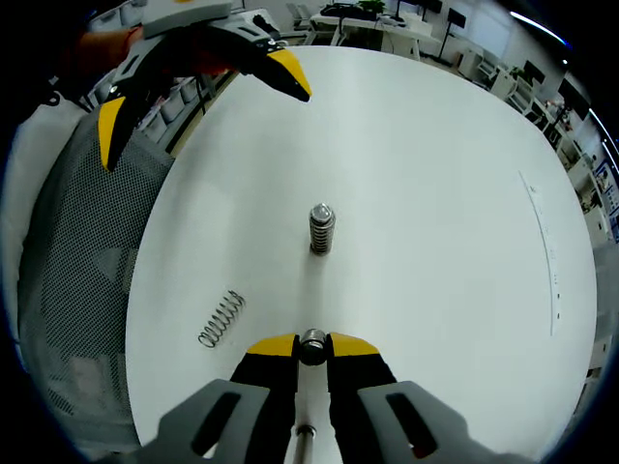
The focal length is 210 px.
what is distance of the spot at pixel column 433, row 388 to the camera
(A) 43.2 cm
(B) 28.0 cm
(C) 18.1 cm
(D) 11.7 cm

(D)

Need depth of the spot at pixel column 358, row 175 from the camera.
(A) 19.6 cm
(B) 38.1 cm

(A)

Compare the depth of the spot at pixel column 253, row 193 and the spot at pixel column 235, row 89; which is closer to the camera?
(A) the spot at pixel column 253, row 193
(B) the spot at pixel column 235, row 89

(A)

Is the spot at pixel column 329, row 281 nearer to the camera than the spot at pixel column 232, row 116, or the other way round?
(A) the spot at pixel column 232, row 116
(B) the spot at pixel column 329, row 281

(B)

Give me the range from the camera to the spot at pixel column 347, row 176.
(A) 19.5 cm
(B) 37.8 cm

(A)

